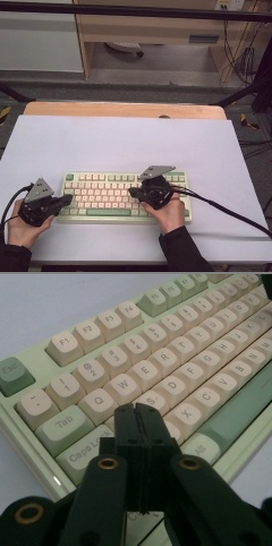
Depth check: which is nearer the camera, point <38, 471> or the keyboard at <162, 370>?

point <38, 471>

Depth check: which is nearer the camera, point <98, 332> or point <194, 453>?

point <194, 453>

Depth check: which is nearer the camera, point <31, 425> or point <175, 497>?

point <175, 497>

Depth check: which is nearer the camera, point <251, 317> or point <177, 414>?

point <177, 414>

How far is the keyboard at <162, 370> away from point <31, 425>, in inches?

3.4 inches

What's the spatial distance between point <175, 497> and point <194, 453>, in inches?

2.7 inches

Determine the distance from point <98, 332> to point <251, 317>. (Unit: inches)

5.1 inches

